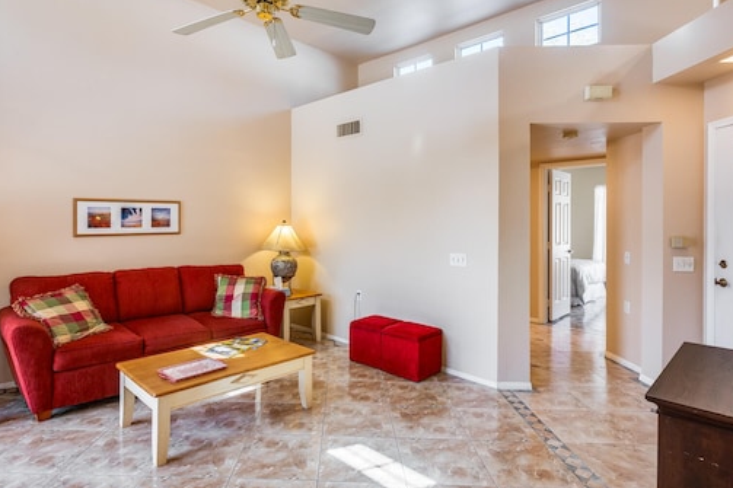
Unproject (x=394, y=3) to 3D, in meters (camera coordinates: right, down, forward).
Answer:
(0.29, -2.66, 4.58)

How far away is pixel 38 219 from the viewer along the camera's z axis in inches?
134

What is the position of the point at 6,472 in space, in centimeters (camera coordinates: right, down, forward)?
(-199, 126, 223)

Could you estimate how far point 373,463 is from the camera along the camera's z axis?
2.48 m

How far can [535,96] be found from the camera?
356 cm

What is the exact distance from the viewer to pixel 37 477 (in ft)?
7.24

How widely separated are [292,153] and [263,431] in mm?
3501

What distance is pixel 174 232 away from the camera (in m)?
4.31

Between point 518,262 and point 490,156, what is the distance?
3.02 feet

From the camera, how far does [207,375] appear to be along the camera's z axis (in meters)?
2.56

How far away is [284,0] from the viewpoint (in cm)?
233

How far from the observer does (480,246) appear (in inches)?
146

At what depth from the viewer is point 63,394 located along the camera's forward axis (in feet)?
9.34

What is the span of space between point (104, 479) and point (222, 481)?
0.64 meters

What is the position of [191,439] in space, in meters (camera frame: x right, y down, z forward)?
(-1.13, 1.25, 2.68)

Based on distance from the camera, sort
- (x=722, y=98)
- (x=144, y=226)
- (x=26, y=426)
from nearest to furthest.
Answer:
(x=26, y=426) → (x=722, y=98) → (x=144, y=226)

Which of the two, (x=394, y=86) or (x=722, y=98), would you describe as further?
(x=394, y=86)

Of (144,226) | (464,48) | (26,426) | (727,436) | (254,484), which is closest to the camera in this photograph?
(727,436)

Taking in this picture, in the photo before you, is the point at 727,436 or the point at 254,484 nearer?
the point at 727,436

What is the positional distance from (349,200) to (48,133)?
292cm

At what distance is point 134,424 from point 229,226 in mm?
2425

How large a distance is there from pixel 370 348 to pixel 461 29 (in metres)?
4.11

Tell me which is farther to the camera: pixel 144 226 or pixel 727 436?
pixel 144 226
